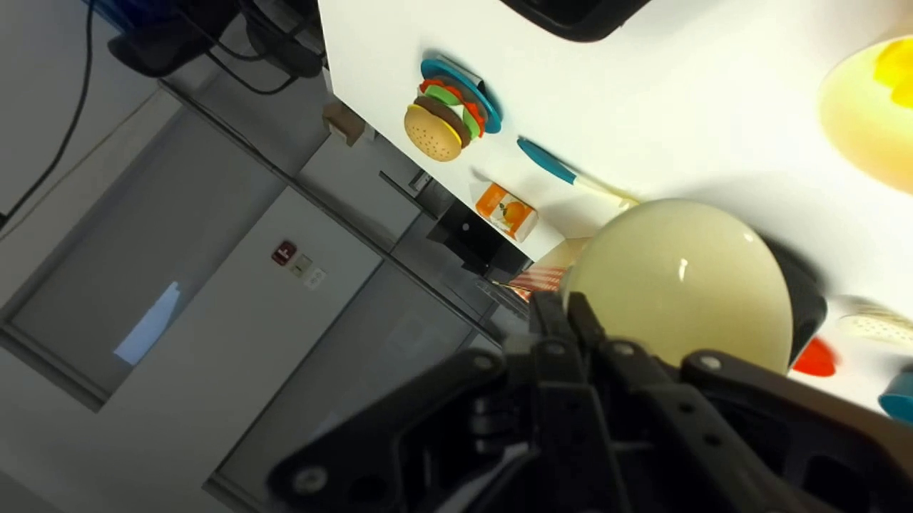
how wide would u say the toy burger located at (451,115) is
Answer in centimetres.
8.5 cm

